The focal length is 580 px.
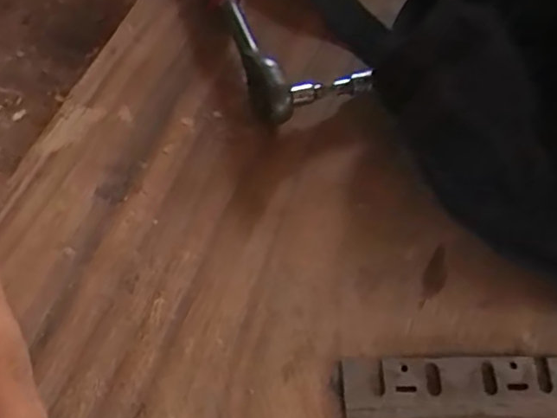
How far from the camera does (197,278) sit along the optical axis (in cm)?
28.2

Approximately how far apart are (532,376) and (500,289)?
0.140ft

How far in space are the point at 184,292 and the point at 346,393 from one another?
0.291 feet

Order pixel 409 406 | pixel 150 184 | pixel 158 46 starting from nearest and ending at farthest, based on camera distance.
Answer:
1. pixel 409 406
2. pixel 150 184
3. pixel 158 46

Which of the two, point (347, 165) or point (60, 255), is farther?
point (347, 165)

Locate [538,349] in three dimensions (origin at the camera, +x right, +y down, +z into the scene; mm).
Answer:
(126, 68, 286)

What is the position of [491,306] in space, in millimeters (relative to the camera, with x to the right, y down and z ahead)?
(105, 48, 291)

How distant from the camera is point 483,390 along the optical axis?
27.2cm

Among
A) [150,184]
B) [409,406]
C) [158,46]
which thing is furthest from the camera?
[158,46]

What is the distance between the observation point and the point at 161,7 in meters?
0.343

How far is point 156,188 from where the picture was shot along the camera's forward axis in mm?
299

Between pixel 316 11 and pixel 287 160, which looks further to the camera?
pixel 316 11

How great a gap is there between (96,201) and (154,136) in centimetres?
4.7

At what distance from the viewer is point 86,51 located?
1.165 metres

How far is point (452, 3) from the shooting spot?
0.310 m

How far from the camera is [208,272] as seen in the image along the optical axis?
283mm

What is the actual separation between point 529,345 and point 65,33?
1.133 m

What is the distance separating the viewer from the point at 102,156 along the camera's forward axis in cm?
30.1

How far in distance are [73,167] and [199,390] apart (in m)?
0.130

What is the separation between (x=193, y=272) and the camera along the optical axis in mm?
284

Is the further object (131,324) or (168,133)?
(168,133)

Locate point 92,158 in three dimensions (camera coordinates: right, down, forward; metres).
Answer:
(-0.098, -0.026, 0.300)

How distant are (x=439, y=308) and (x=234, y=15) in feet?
0.636
